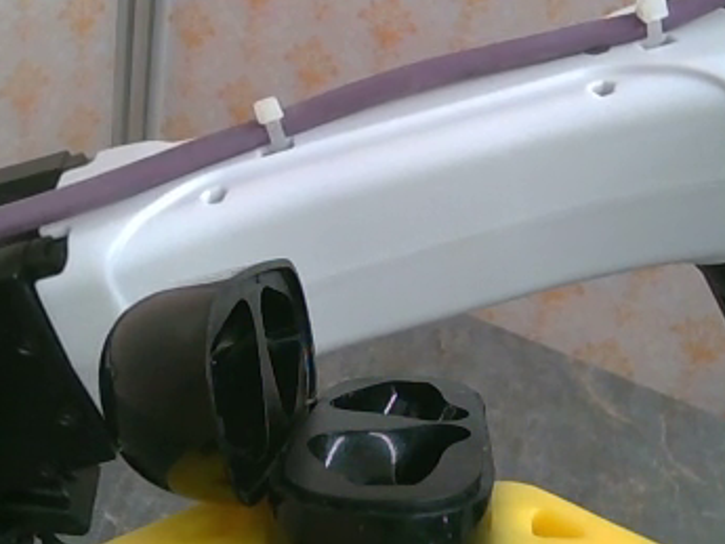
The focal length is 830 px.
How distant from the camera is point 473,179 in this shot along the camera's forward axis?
187 millimetres

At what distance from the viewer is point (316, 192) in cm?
18.6

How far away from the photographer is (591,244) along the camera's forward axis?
19.9 cm

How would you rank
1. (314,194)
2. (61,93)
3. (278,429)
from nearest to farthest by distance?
(278,429)
(314,194)
(61,93)

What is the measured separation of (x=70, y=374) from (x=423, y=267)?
3.34 inches

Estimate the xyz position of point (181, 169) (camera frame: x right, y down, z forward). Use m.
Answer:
(-0.043, -0.025, 0.195)

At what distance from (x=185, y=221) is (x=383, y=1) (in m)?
0.603

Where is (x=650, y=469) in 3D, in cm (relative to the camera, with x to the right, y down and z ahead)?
(21.5, 14.7, 62.0)

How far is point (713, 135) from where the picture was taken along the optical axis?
185 millimetres

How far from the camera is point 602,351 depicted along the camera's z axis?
77.4 cm

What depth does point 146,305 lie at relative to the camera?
0.249 ft

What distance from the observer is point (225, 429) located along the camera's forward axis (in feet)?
0.231

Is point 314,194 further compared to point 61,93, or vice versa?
point 61,93

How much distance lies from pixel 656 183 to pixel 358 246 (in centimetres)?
7.1

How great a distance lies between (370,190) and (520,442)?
1.556ft

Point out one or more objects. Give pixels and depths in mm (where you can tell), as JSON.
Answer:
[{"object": "purple cable", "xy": [446, 68]}, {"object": "black charging case", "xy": [379, 458], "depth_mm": 80}]

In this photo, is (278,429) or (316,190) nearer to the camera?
(278,429)

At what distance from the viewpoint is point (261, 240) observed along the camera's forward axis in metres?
0.188
